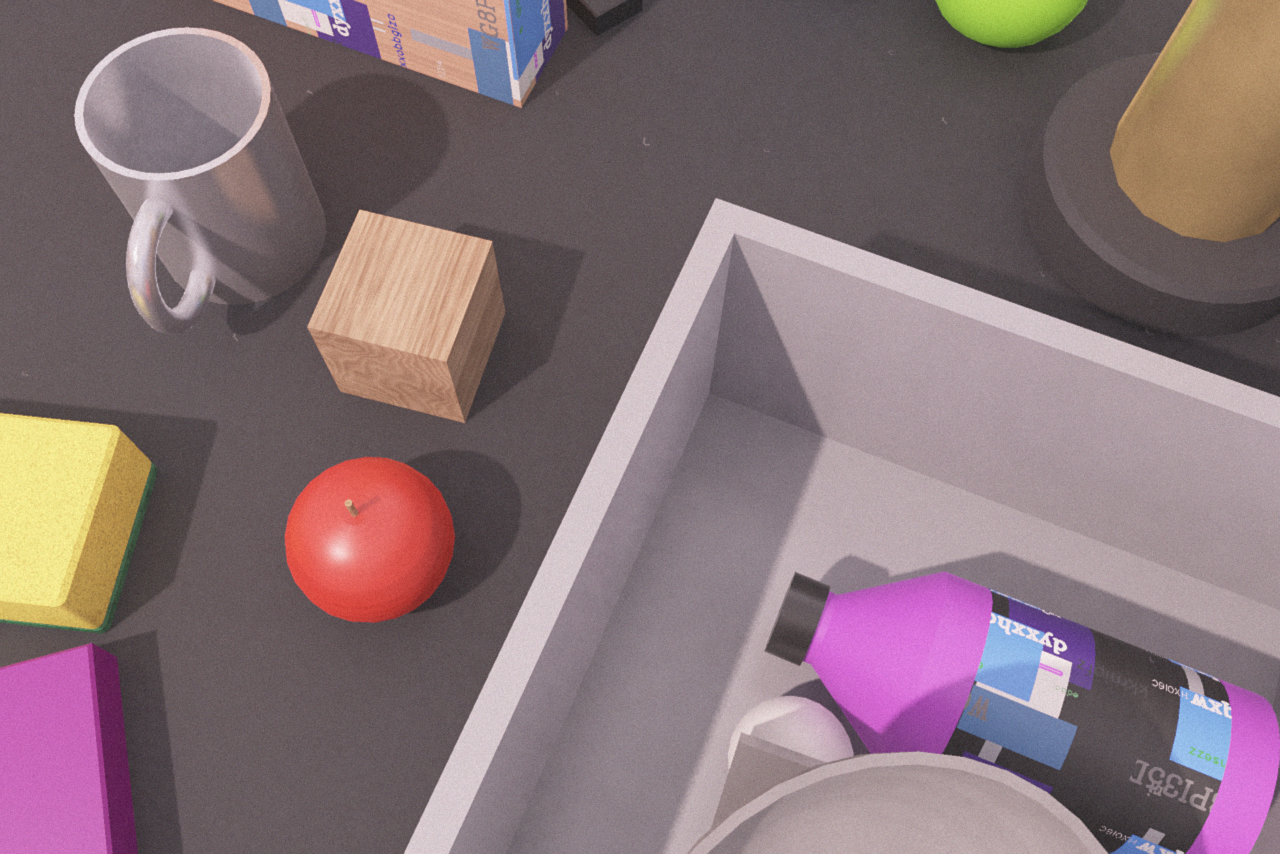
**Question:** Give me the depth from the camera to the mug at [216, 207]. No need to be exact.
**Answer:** About 43 cm.

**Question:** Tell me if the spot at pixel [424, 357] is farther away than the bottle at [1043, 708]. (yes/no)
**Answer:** Yes

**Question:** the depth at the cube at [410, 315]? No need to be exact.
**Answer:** The camera is 43 cm from the cube at [410, 315].

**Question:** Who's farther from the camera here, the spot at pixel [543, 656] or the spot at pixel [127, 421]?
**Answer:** The spot at pixel [127, 421] is farther.

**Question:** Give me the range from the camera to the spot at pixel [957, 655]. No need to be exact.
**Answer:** Approximately 36 cm.

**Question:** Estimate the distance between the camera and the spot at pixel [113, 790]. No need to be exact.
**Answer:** About 39 cm.

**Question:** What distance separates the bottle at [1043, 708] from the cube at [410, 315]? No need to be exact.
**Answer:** Straight line: 26 cm.

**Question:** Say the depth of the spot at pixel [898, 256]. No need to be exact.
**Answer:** Looks like 51 cm.

